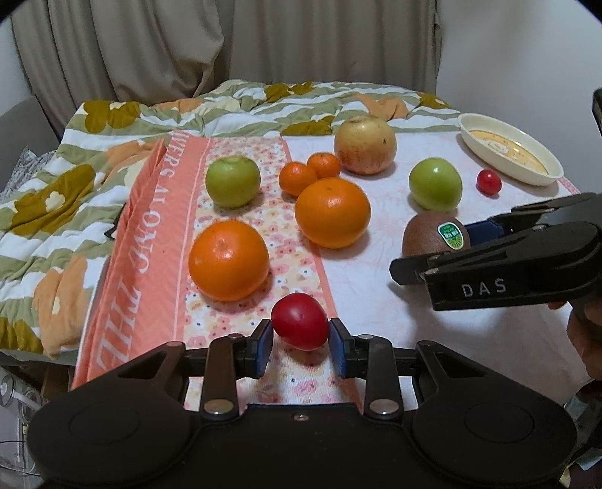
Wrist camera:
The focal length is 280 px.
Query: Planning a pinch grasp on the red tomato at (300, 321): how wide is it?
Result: 34mm
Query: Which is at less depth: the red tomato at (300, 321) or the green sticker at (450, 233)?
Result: The red tomato
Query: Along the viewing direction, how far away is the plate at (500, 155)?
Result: 282mm
